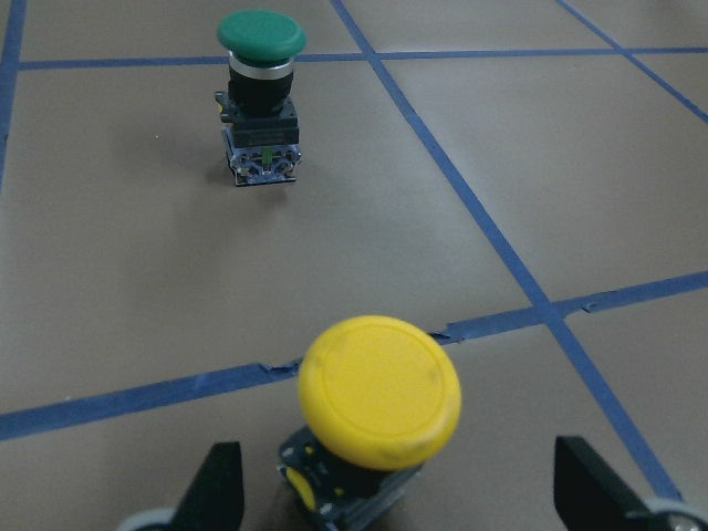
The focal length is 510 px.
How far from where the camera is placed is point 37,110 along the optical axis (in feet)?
0.946

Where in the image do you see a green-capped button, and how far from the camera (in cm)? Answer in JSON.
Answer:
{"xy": [262, 89], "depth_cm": 23.2}

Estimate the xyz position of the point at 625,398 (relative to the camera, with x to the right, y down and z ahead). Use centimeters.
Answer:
(11.2, 5.8, 21.6)

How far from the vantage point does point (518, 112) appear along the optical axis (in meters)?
0.358

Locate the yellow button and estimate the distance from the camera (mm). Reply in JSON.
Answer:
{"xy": [379, 398], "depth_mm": 116}

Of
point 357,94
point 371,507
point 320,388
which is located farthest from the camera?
point 357,94

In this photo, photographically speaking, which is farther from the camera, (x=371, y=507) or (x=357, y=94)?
(x=357, y=94)

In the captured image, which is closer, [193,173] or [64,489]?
[64,489]

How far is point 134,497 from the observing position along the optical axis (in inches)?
6.53

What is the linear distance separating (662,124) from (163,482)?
0.393 metres

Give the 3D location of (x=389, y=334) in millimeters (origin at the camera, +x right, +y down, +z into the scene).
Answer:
(7, 18, 128)

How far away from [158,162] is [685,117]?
376 millimetres

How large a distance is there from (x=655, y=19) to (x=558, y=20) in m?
0.122

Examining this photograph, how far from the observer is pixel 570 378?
21.9 cm

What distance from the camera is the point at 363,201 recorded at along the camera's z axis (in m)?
0.275

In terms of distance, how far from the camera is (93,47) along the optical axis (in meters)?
0.339

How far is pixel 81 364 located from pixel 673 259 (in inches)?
11.52

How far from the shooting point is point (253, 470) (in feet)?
0.580

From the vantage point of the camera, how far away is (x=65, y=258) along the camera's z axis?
0.737 feet
